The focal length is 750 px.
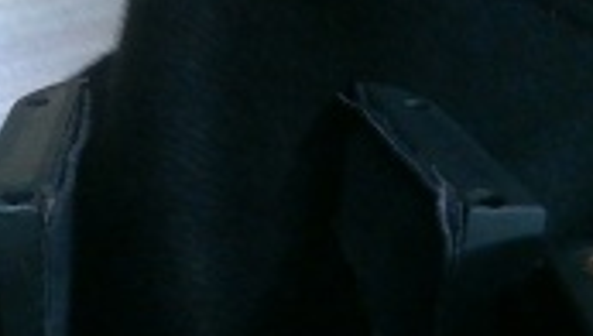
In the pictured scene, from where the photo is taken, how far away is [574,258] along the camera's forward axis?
77 mm

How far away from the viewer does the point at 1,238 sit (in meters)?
0.072

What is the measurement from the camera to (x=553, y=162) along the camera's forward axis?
0.475ft

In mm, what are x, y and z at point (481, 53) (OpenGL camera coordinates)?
(30, 20, -132)

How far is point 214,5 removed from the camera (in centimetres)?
9.2

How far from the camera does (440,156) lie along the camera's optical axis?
0.283ft

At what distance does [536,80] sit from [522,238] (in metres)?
0.071

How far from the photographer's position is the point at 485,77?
0.134 m

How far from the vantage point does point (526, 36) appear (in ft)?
0.459

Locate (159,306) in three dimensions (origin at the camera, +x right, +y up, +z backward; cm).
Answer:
(-1.6, -1.6, -8.6)

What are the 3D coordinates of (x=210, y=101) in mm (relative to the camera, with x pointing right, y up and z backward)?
(-11, 8, -91)

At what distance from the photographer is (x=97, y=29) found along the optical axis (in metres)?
0.145

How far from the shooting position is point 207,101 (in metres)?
0.091

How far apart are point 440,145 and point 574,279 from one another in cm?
2.1

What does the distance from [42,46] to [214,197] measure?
0.232 feet
